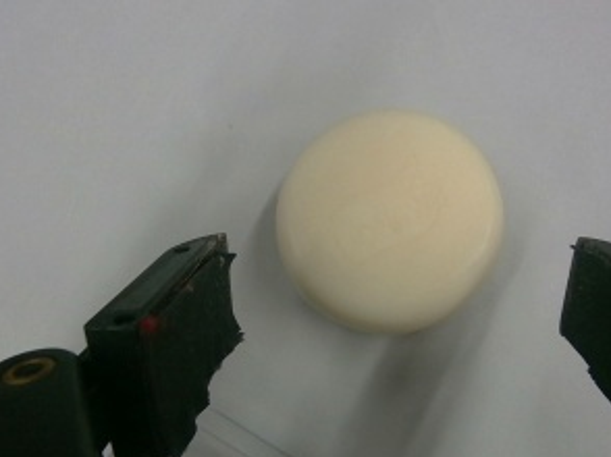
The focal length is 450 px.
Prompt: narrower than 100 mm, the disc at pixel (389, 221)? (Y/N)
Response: Y

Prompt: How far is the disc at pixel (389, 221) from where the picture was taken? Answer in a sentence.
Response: The depth at the disc at pixel (389, 221) is 123 mm.

